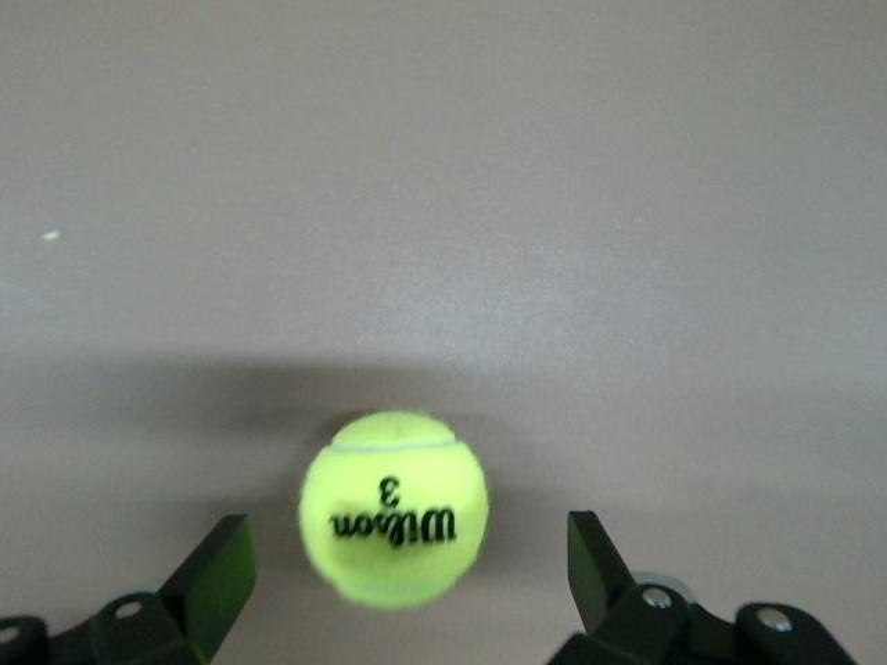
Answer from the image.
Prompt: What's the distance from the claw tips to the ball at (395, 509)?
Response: 8 millimeters

